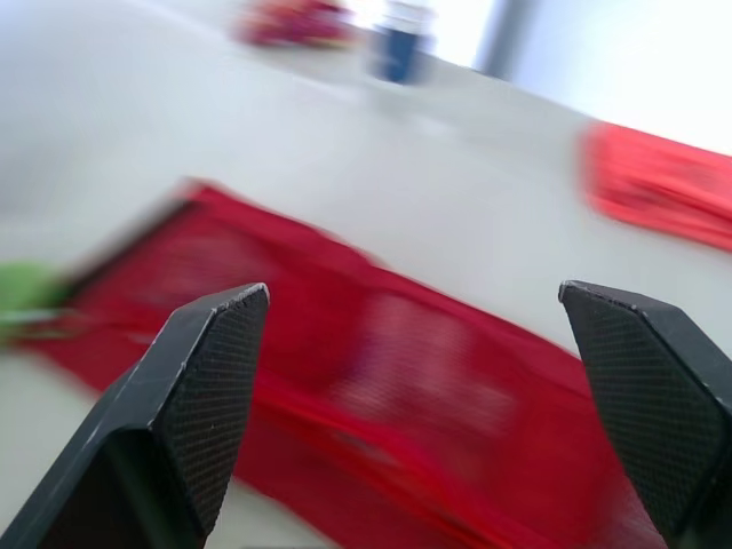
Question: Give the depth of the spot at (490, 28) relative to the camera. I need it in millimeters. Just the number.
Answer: 832

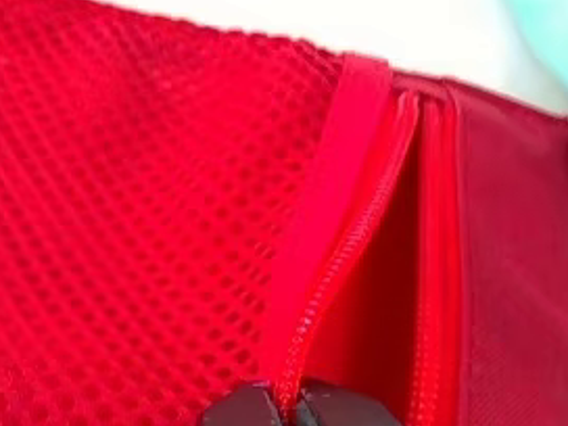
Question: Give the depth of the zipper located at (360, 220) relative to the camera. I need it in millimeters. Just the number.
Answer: 128

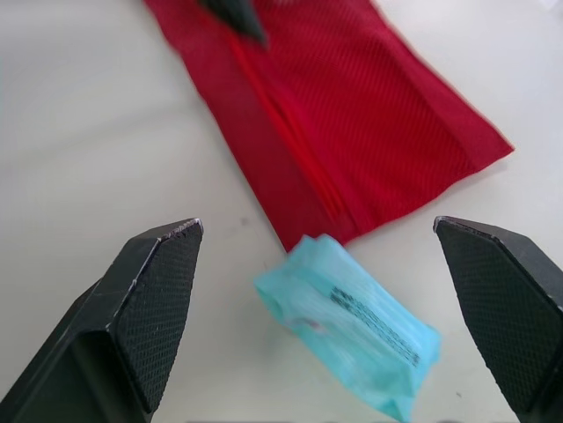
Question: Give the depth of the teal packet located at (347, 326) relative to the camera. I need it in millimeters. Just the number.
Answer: 142

